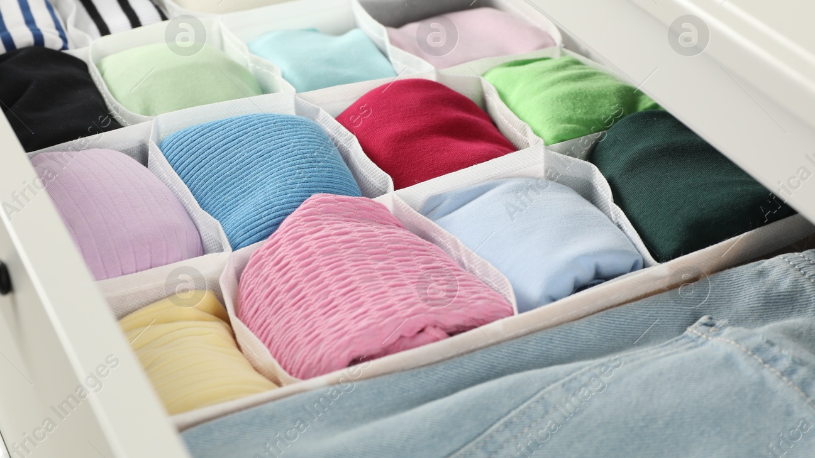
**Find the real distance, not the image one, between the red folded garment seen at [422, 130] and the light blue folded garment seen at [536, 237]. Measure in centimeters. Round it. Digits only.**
11

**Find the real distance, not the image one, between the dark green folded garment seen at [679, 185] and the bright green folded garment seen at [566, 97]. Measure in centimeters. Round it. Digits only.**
10

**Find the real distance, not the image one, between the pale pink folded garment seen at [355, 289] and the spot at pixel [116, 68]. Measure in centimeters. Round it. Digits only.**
24

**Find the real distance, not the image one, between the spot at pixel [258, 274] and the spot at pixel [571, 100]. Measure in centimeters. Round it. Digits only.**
21

